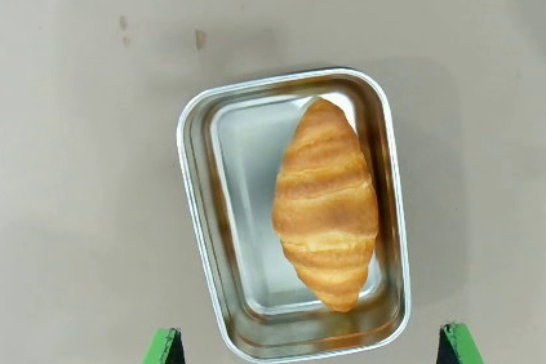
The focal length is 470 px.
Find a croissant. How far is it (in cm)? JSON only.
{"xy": [325, 212], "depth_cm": 28.9}
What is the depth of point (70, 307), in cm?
36.4
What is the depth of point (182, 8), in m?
0.299
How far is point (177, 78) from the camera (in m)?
0.313
